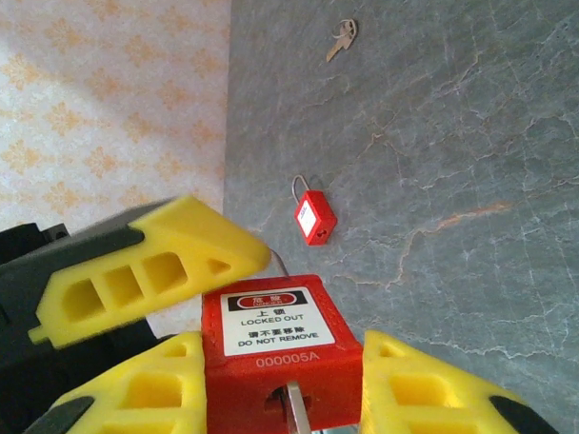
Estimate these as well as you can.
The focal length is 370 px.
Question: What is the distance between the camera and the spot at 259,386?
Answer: 0.080 meters

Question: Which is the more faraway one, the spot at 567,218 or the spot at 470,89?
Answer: the spot at 470,89

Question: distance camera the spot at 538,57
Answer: 0.199 meters

